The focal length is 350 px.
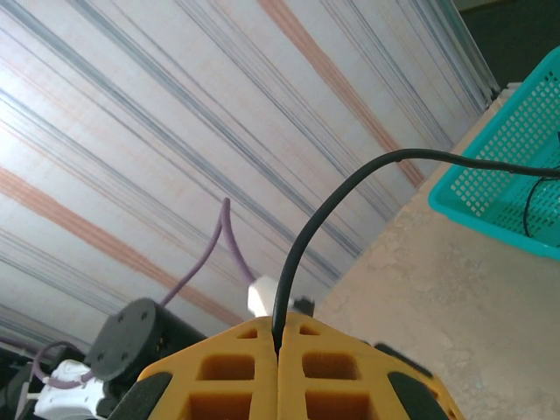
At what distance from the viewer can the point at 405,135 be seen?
2.532 ft

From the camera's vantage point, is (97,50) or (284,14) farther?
(284,14)

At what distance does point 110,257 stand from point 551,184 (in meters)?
0.762

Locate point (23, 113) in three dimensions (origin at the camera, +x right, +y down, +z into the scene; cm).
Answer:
(-40.2, -14.9, 53.9)

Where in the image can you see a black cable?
(303, 236)

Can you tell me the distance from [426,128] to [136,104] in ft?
2.017

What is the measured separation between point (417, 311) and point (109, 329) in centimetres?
48.3

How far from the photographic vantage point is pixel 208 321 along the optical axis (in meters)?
0.755

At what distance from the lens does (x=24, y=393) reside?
1.446ft

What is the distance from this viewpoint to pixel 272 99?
0.655 metres

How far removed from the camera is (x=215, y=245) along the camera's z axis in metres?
0.699

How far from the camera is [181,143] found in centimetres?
62.8

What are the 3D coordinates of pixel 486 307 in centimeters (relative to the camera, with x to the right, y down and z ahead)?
(30.1, 14.4, 49.5)

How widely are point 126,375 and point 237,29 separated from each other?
1.873ft

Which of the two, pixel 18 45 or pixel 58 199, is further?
pixel 58 199

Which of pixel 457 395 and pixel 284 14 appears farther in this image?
pixel 284 14

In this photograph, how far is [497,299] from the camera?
1.604ft

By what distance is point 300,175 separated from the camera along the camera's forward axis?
0.721m
